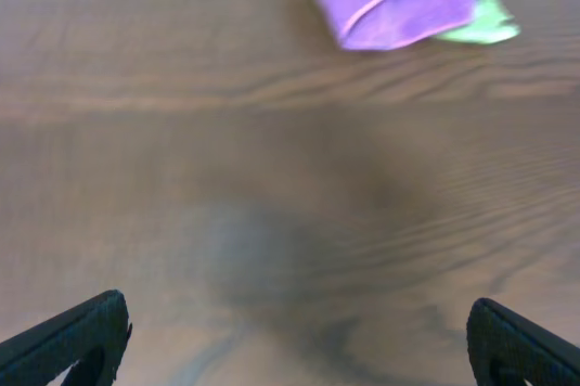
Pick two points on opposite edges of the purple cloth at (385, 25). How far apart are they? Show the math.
Actual size ≈ 12.9 cm
Edge pixels: (331, 25), (462, 25)
Apparent size = 462 - 331 = 131 px
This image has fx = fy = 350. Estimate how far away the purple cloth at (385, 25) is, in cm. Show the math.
Depth = focal length * actual size / apparent size = 350 * 12.9 / 131 = 34.5 cm
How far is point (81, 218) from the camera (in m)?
0.242
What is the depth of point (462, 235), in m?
0.267
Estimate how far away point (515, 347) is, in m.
0.075
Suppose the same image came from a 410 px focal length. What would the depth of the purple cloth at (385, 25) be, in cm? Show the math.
Depth = focal length * actual size / apparent size = 410 * 12.9 / 131 = 40.4 cm
